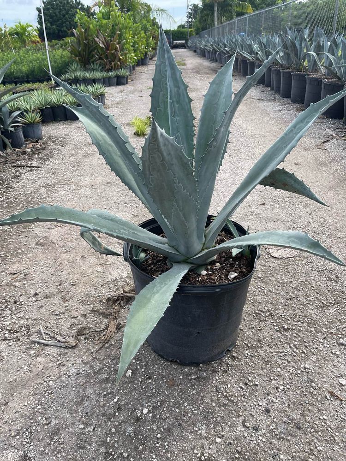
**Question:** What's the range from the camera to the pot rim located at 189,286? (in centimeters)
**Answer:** That's 127 cm.

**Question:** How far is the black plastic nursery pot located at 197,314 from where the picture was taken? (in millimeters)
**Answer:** Roughly 1356 mm from the viewpoint.

